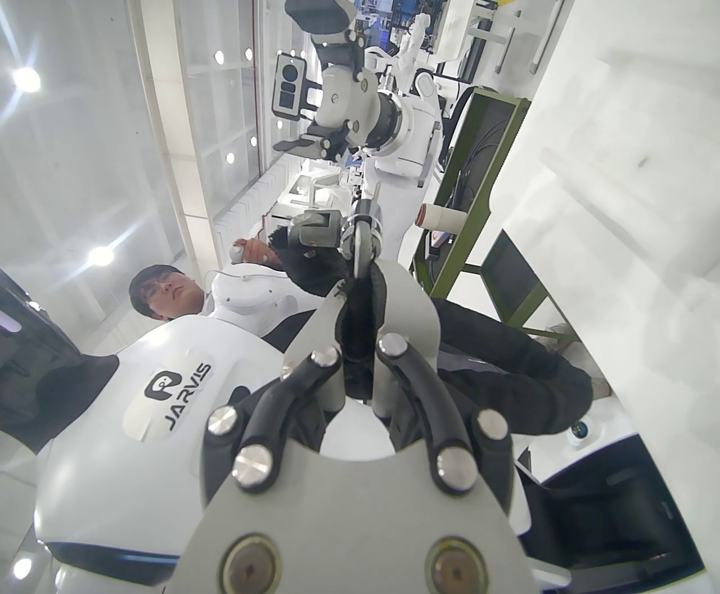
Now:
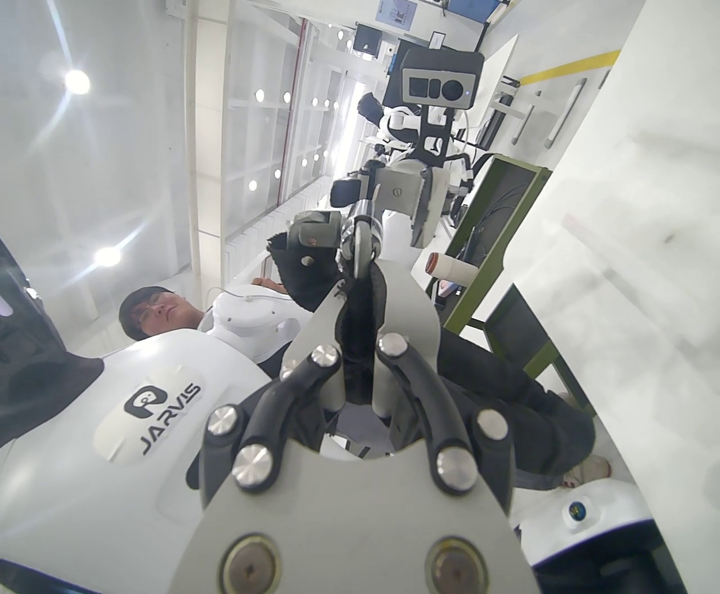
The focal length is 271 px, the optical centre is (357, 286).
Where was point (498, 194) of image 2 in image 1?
[481, 133]
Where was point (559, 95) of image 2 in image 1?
[540, 14]
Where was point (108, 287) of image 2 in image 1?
[108, 285]
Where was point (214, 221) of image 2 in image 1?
[198, 202]
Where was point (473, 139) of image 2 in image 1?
[455, 73]
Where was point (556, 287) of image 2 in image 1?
[539, 224]
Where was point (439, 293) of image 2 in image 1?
[432, 244]
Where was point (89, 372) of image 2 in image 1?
[106, 369]
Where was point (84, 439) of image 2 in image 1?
[114, 426]
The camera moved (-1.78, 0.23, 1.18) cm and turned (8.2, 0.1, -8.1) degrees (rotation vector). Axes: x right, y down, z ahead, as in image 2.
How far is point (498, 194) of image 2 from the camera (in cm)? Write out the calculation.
Match in image 1: (481, 133)
Lens distortion: small
With the camera's turn undone = (481, 133) rotated by (-8.2, -0.1, 8.1) degrees = (489, 198)
Parallax in x = 489 - 498 = -9 px, too small to triangulate
Estimated depth ≈ 83.5 cm
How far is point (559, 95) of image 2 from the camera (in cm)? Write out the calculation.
Match in image 1: (540, 14)
Lens distortion: too large to triangulate
Estimated depth ≈ 185.1 cm
